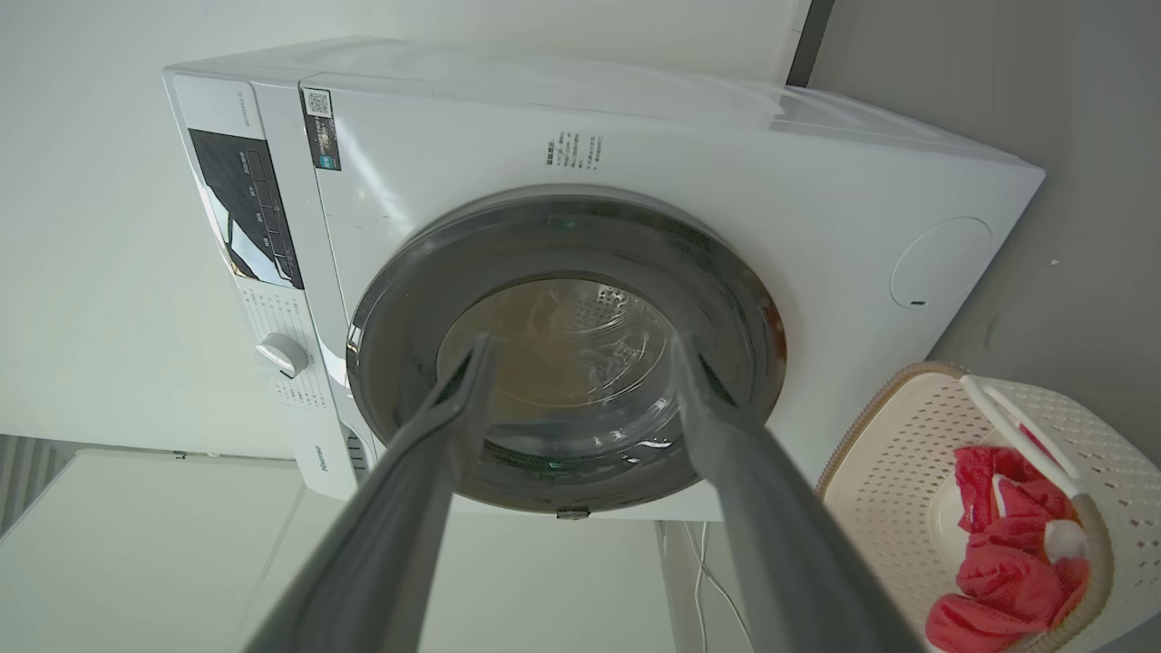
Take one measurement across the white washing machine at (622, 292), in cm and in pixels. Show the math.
Physical size ≈ 81.6 cm
Opposite edges: (223, 256), (948, 323)
Apparent size = √((948 - 223)² + (323 - 256)²) = 728 px
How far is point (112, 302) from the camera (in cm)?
112.3
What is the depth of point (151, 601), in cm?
125.8
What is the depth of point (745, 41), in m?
0.85
